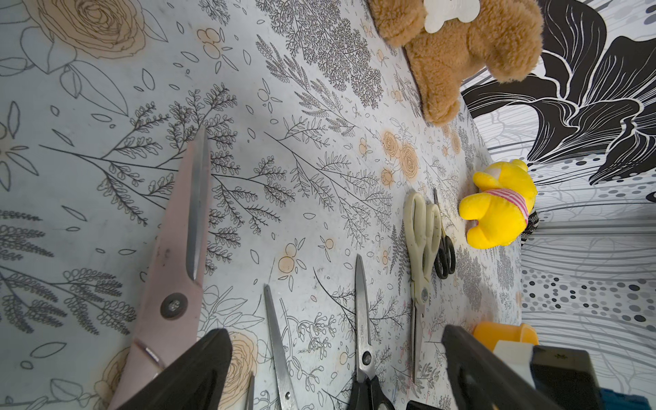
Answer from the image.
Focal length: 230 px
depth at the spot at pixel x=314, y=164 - 18.9 centimeters
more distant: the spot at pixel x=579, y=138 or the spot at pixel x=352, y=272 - the spot at pixel x=579, y=138
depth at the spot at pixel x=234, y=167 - 14.5 centimeters
